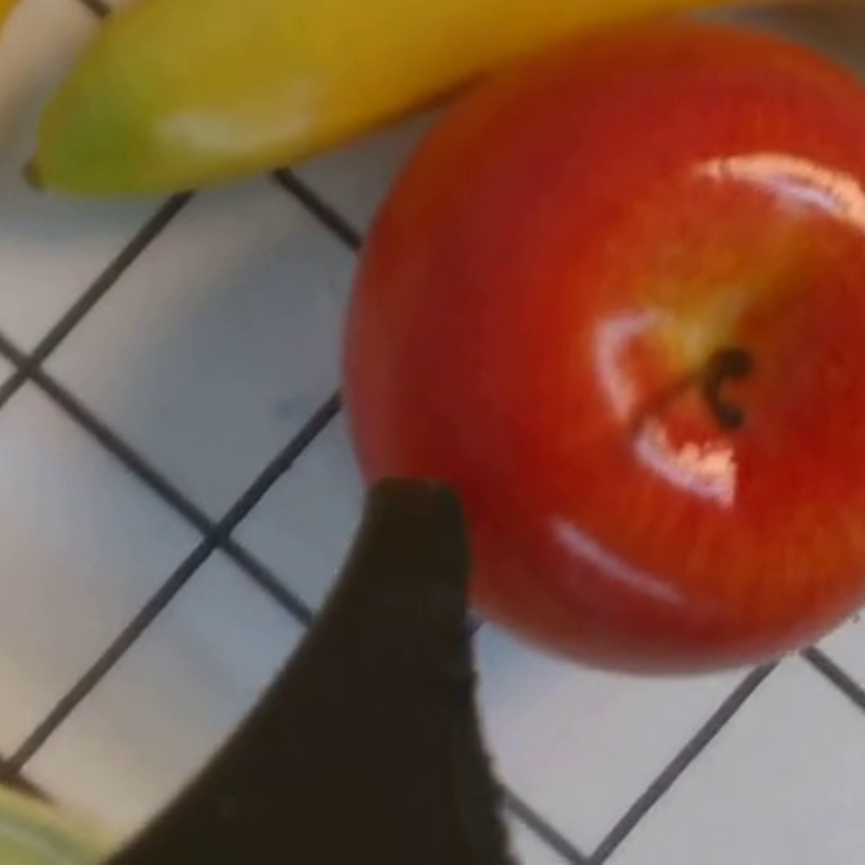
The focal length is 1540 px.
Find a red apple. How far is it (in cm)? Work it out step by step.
Location: (672, 304)
Endpoints: (488, 616), (849, 75)
Apparent size = sqrt((849 - 488)^2 + (616 - 75)^2) = 650 px
Physical size: about 6.9 cm
Distance from the camera = focal length * physical size / apparent size = 1540 * 6.9 / 650 = 16.3 cm
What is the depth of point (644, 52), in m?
0.165
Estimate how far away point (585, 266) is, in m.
0.154
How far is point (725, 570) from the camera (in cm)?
15.5
